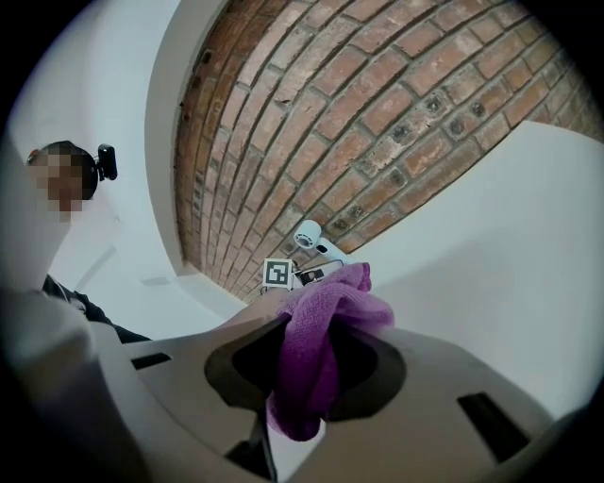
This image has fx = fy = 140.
The z-distance from the camera to the cloth at pixel (325,312) is 8.6 cm.
From the camera's viewpoint, the closer of pixel (319,244) and pixel (308,325) is pixel (308,325).
The depth of pixel (285,186) is 35.4 cm.
The distance between the lens and pixel (381,154) is 24.1 cm.
From the camera's viewpoint, the farther of pixel (317,134) and pixel (187,171) is pixel (187,171).
From the lens, pixel (428,182) is about 23.7 cm away.
Measured point to point, pixel (428,182) and the cloth at pixel (325,312) are 34.5 cm apart.
